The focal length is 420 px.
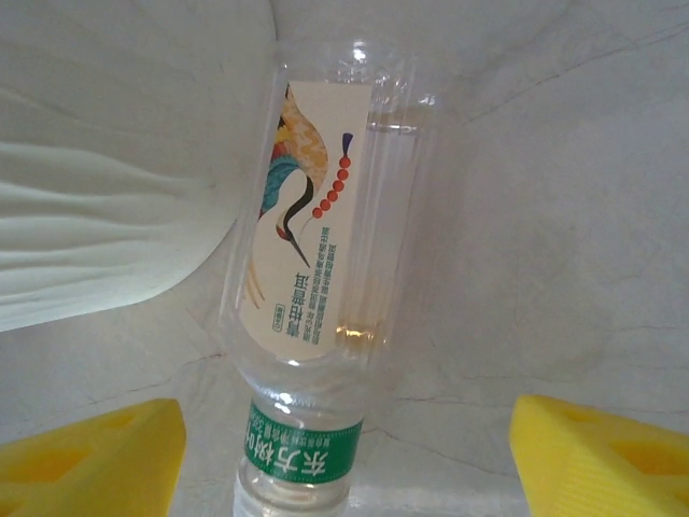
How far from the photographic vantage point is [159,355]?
217 mm

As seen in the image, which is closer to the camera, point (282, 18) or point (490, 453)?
point (490, 453)

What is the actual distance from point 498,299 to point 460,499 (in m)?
0.077

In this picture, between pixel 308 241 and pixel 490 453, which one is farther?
pixel 490 453

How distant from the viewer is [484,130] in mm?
152

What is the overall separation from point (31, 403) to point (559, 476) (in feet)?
0.990

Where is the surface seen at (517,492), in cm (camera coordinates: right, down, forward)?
(6.4, 8.3, 15.0)

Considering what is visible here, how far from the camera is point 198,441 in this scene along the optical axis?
208 millimetres

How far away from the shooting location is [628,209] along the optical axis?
13.5 centimetres

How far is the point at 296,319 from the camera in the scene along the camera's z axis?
11.8 centimetres

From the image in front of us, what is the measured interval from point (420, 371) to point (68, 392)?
0.212 meters

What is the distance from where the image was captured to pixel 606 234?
0.453 ft

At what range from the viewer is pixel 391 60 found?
0.165 meters

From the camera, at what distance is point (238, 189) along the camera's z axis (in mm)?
179

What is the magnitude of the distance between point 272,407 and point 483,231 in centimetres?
9.5

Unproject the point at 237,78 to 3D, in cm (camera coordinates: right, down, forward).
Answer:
(-3.6, -6.5, 14.9)

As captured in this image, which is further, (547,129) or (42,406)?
(42,406)
